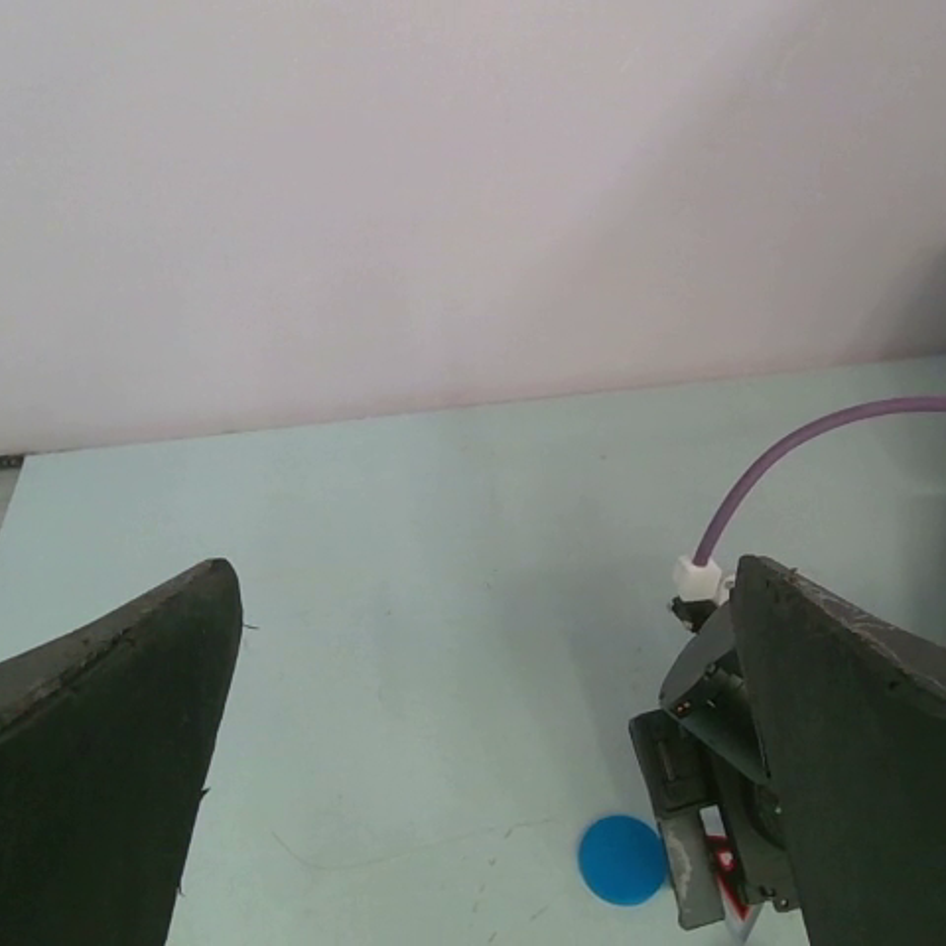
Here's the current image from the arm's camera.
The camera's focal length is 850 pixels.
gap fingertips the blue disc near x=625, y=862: 39.8 centimeters
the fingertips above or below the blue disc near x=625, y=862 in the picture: above
